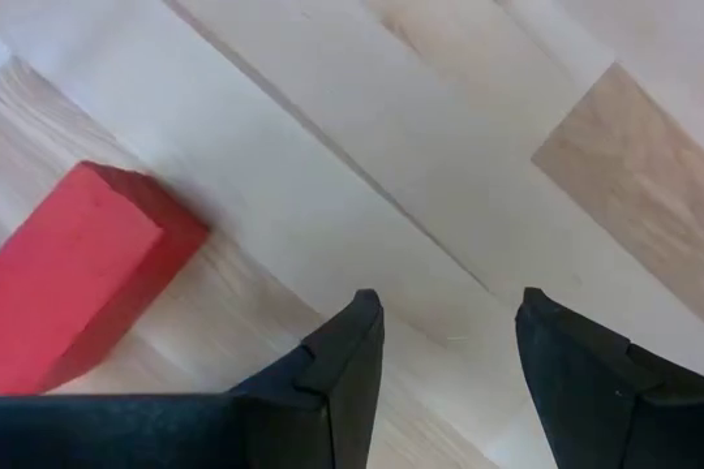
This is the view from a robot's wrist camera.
<question>Left or right: which way must the jaws travel to line up with the red wooden block?</question>
<answer>left</answer>
<question>how far up or down should you move the gripper, in its own frame, to line up on the red wooden block?</question>
<answer>up: 17 mm</answer>
